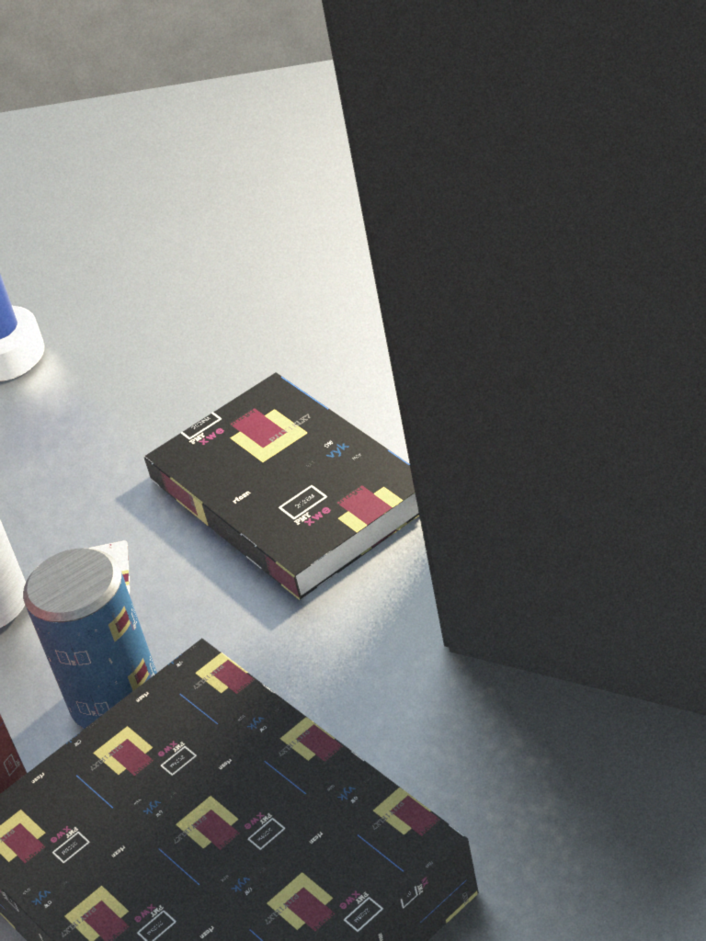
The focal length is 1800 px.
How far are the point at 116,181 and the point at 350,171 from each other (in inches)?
9.28

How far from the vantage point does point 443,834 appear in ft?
3.482

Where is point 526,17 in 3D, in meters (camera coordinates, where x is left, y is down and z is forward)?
(-0.083, -0.218, 0.867)

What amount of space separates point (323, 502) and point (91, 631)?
9.44 inches

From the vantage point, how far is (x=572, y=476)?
1070mm

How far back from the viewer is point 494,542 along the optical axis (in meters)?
1.143

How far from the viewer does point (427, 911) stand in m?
1.061

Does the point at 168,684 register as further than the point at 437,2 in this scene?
Yes

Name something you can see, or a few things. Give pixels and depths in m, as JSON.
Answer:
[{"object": "book", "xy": [287, 483], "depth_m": 1.360}]

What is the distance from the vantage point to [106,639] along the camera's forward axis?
1.178 metres

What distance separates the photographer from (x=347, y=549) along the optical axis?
4.311ft

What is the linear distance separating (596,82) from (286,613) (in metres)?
0.538

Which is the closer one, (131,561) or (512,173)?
(512,173)

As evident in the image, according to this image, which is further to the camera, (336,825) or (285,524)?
(285,524)

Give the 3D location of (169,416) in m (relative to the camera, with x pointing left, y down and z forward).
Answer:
(0.151, -0.044, 1.481)

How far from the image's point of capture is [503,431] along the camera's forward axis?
1.070m

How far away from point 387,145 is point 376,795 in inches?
15.45

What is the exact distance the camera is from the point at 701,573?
1.078m
